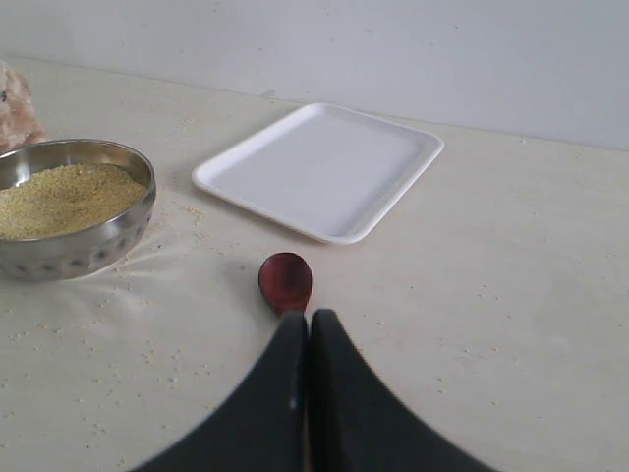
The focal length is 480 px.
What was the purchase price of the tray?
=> The price of the tray cannot be determined from the photo.
Estimate the real-world distance between pixel (x=169, y=251) and the wooden spoon at (x=287, y=280). (in centimeters) Digits only.
=> 11.1
Out of pixel (x=169, y=251) and pixel (x=93, y=352), which is closer in?
=> pixel (x=93, y=352)
Work out how far the wooden spoon at (x=287, y=280) is from the camera's viewpoint. (in centimeters) Digits only.
=> 37.4
Is pixel (x=544, y=379) nearer to the point the photo was taken from than pixel (x=16, y=201)? Yes or no?
=> yes
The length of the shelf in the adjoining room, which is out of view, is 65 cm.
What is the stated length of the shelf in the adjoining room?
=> 65 cm.
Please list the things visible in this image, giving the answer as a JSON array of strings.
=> ["metal bowl with yellowish granular contents", "white tray", "dark reddish-brown spoon", "dark gripper", "pale tabletop", "pale pinkish object at the left edge", "white wall"]
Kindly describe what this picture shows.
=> The picture shows a pale tabletop with a metal bowl of yellowish granular material, a white tray and a dark reddish-brown spoon, with a dark gripper extending in from the bottom edge.
